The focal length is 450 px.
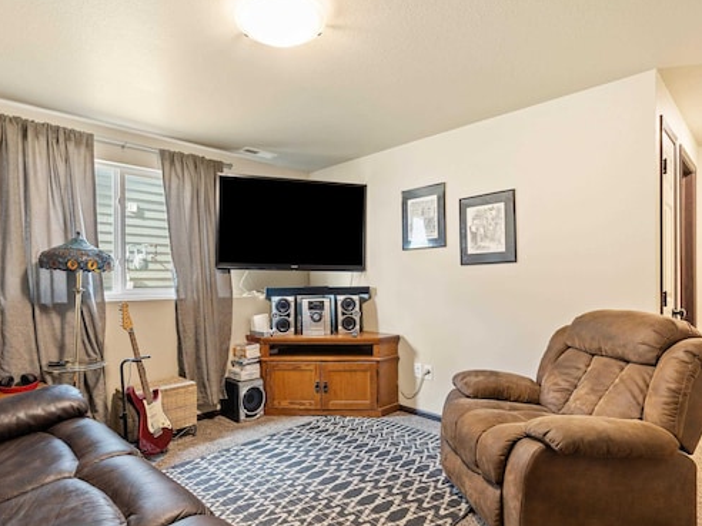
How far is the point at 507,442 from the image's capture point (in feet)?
6.19

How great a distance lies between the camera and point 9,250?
264cm

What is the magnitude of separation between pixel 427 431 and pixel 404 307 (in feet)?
3.46

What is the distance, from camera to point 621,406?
85.7 inches

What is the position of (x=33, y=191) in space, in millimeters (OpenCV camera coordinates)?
(-2045, -460, 2747)

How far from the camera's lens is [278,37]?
6.63ft

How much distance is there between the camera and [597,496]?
5.90 feet

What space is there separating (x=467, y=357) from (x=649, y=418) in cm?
160

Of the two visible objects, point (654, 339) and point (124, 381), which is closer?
point (654, 339)

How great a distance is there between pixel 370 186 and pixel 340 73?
176cm

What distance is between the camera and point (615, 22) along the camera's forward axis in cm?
221

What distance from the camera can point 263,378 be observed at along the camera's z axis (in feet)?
12.5

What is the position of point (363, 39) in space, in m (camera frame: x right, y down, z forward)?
(0.05, -1.10, 2.26)

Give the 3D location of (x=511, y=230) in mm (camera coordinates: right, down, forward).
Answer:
(1124, -229, 3324)

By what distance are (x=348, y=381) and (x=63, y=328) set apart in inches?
86.0

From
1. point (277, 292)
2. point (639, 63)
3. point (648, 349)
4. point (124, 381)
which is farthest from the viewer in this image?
point (277, 292)

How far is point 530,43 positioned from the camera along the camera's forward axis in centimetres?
238

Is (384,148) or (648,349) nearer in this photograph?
(648,349)

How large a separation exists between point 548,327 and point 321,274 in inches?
91.0

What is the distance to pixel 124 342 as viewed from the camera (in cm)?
323

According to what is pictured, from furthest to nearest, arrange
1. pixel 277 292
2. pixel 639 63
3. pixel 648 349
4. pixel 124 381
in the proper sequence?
pixel 277 292 → pixel 124 381 → pixel 639 63 → pixel 648 349

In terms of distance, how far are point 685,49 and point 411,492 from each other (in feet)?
8.87

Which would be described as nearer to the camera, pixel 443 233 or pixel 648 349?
pixel 648 349
